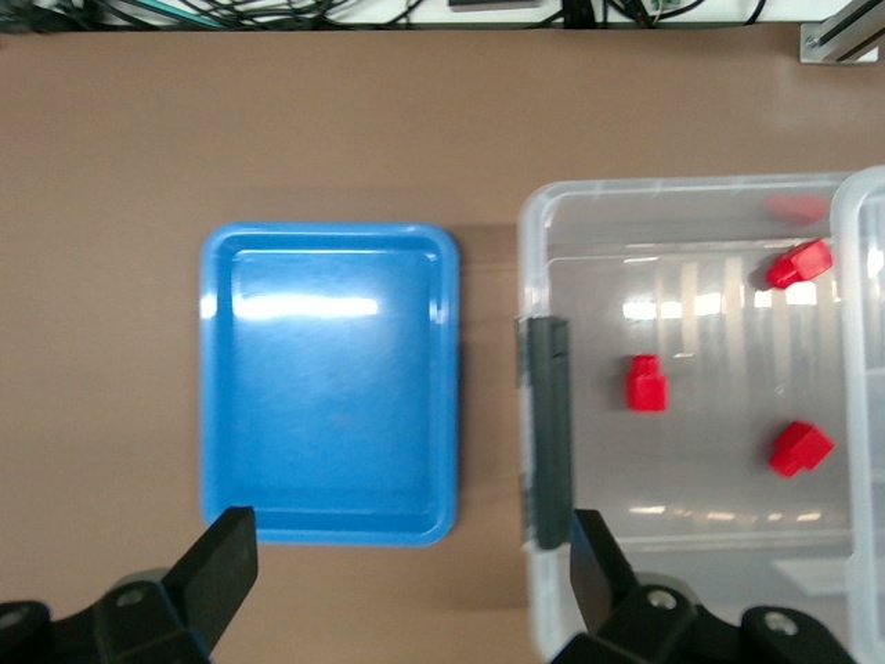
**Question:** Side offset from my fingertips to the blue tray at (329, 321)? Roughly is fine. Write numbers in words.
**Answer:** twelve centimetres to the left

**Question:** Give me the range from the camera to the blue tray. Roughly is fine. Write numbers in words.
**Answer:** fifty-eight centimetres

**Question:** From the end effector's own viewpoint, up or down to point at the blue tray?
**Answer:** up

